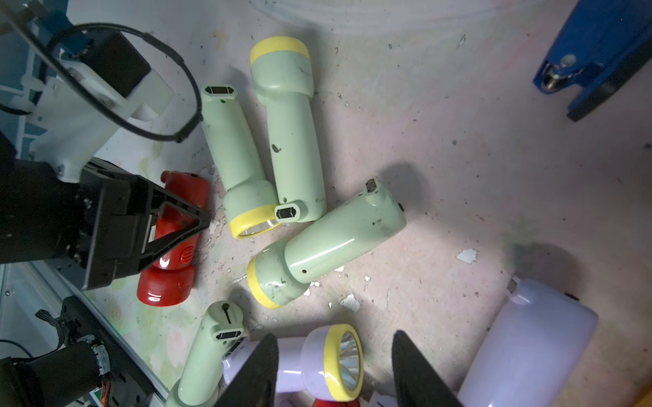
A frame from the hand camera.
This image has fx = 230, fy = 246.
the dark blue stapler at 592,59 left/right of gripper:
right
alignment offset from the gripper axis to the lilac flashlight at 318,359:
left: 0.9cm, down: 6.9cm
jaw tip to the red flashlight at 168,282 distance:
20.0cm
